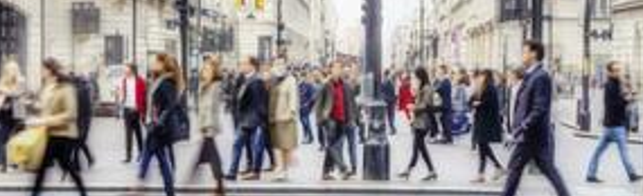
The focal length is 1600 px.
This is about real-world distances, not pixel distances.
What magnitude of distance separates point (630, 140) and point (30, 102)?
11.2 m

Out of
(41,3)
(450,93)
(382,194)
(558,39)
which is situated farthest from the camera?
(558,39)

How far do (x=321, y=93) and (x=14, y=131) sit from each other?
3.98 metres

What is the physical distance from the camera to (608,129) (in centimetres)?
1849

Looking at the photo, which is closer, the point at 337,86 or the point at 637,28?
the point at 337,86

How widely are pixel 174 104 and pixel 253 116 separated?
273cm

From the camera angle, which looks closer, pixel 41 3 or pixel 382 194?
pixel 382 194

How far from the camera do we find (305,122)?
2776 cm

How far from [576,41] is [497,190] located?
5931 centimetres

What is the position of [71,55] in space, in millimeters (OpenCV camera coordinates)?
(-7208, -1235, 46623)

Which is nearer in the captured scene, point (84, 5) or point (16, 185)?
point (16, 185)

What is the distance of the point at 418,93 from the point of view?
2298 cm

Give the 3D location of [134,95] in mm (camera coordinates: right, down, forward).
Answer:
(-2498, -30, 21572)

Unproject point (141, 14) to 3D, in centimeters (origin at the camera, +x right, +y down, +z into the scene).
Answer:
(-598, -277, 5354)

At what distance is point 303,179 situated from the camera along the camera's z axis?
18293 millimetres

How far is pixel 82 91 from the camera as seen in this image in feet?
51.7

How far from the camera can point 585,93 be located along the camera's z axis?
33.1 metres

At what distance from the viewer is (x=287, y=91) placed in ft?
59.1

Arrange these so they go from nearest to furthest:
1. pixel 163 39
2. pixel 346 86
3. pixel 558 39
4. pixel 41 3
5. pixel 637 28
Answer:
1. pixel 346 86
2. pixel 41 3
3. pixel 637 28
4. pixel 163 39
5. pixel 558 39

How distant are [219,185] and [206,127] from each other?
60cm

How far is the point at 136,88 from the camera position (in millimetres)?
21743

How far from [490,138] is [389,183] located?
4.21ft

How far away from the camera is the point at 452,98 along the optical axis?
29546 mm
